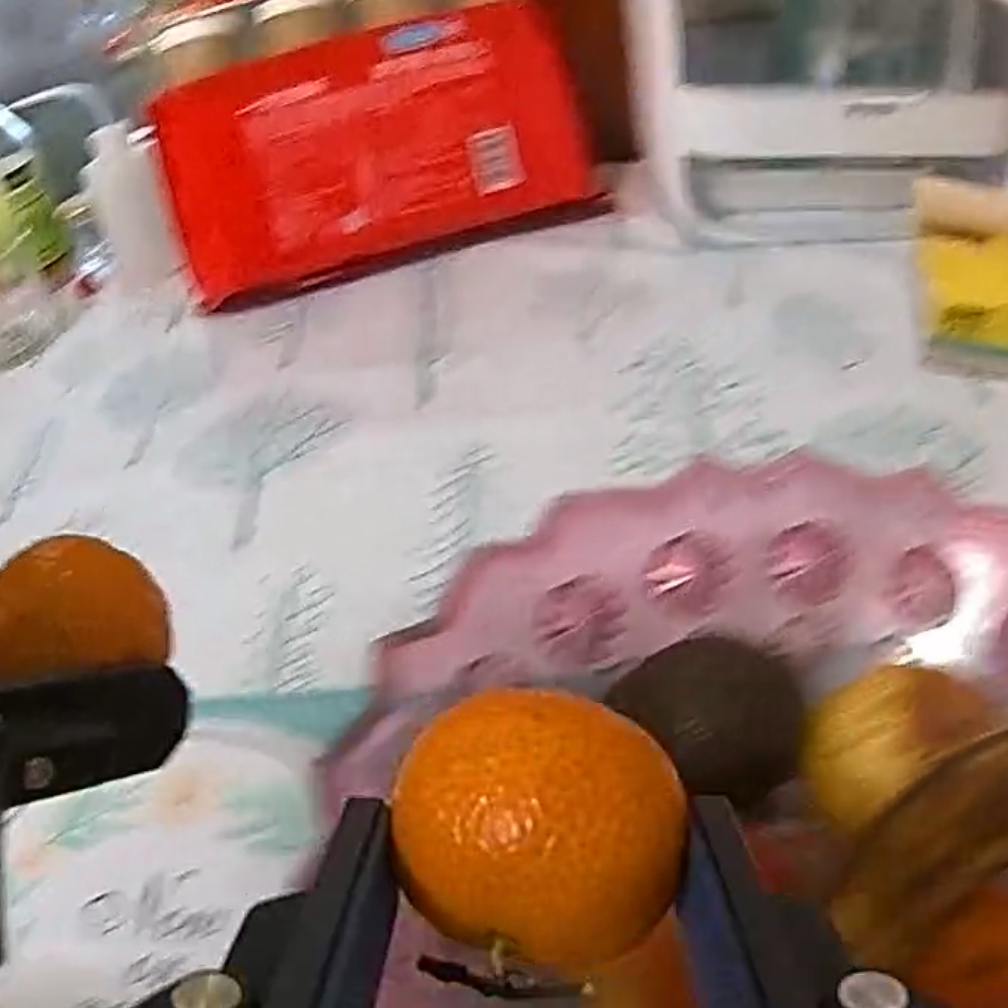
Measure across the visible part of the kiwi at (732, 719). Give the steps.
Real span ≈ 5.6 cm
Endpoints: (665, 648), (791, 781)
Span in the image = √((791 - 665)² + (781 - 648)²) = 183 px
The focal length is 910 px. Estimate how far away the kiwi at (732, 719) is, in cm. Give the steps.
Distance from the camera = focal length × real span / span in the image = 910 × 5.6 / 183 = 27.8 cm
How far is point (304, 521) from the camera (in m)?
0.424
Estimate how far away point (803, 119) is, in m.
0.475
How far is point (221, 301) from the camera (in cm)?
56.7
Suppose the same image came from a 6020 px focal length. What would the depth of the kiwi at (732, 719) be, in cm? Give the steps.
Distance from the camera = focal length × real span / span in the image = 6020 × 5.6 / 183 = 184.2 cm
